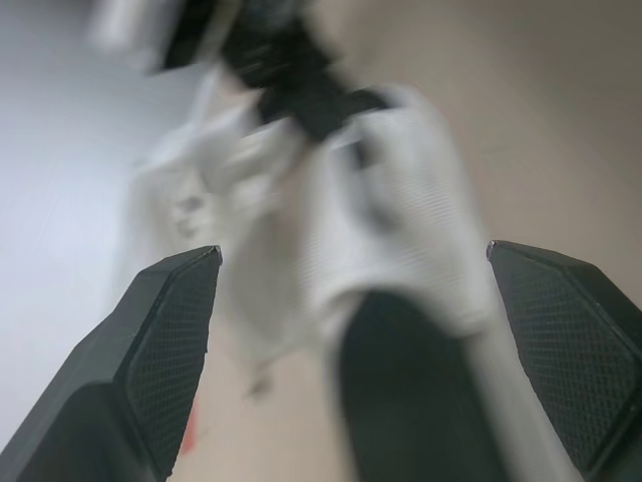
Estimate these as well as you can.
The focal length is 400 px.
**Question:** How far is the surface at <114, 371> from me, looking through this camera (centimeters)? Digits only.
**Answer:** 5.6

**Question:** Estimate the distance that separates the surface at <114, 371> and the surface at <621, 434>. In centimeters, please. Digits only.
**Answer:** 7.7

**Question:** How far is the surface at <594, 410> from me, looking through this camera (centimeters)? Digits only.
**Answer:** 6.5

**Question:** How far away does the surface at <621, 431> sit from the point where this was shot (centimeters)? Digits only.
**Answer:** 6.1

